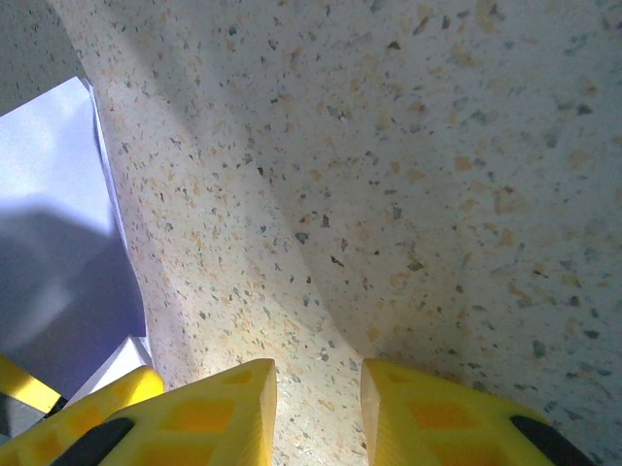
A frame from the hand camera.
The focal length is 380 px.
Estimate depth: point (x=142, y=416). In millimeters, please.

65mm.

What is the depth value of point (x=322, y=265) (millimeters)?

97mm.

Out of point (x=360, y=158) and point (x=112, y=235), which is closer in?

Point (x=360, y=158).

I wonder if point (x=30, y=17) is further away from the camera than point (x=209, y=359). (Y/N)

Y.

